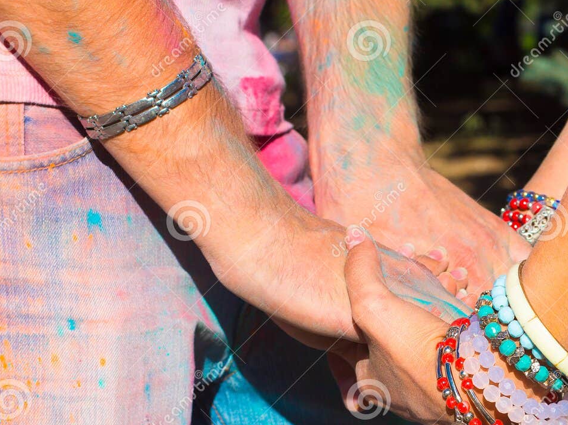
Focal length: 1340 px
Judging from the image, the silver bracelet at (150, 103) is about 2.6 inches long.
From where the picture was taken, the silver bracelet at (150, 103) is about 25.1 inches away.
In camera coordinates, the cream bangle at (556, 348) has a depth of 24.4 inches.
